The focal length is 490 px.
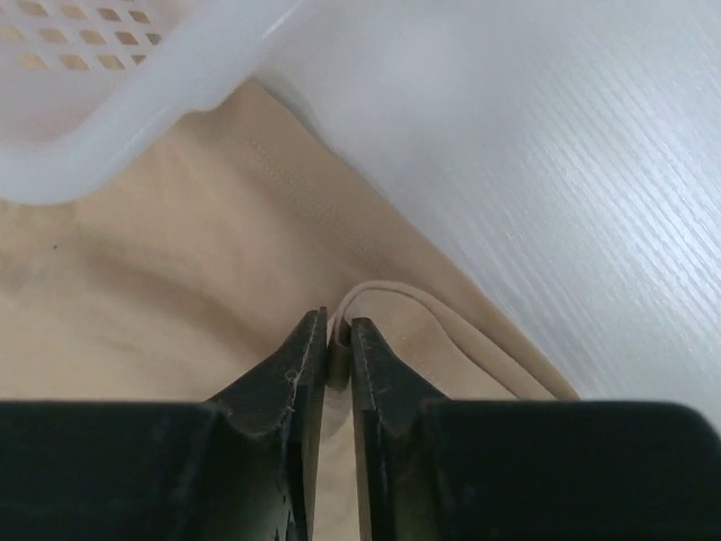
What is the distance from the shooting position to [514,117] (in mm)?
181

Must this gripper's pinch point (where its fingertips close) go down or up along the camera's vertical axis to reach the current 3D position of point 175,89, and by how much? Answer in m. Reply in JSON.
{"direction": "up", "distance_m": 0.056}

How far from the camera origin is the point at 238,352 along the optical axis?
0.23 m

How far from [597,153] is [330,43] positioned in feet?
0.36

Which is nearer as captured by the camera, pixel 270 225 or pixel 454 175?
pixel 454 175

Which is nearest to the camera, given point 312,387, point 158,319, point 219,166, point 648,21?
point 312,387

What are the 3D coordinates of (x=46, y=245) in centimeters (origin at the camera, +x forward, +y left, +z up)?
(24.5, 16.2, 1.3)

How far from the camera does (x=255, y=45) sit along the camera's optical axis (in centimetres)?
9.9

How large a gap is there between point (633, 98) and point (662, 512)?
0.18 metres

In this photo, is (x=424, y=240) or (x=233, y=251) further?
(x=233, y=251)

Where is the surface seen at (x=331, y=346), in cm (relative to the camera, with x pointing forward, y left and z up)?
(15.9, 1.0, -2.5)

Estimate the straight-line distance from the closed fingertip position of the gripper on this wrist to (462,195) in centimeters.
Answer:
7.8

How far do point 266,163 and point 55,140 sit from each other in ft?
0.33

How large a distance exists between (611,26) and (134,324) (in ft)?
0.78

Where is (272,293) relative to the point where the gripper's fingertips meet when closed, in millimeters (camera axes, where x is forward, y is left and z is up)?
(68, 32, 7)

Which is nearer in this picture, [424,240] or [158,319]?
[424,240]

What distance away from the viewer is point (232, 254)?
220 millimetres

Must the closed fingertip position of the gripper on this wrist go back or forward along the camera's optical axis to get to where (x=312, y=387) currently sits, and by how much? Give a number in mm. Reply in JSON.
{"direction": "back", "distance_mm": 40}

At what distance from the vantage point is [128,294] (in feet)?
0.77

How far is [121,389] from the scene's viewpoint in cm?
25.5

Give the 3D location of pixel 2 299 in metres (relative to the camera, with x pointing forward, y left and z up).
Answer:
(0.252, 0.191, -0.015)

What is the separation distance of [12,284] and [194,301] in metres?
0.10

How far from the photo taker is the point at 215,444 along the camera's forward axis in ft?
0.13

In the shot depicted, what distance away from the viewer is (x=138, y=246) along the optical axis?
0.23 m

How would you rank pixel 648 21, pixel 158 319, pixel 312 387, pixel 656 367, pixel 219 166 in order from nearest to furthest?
pixel 312 387, pixel 648 21, pixel 656 367, pixel 219 166, pixel 158 319

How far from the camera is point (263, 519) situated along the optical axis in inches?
2.38

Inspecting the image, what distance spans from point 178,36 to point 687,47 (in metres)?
0.16
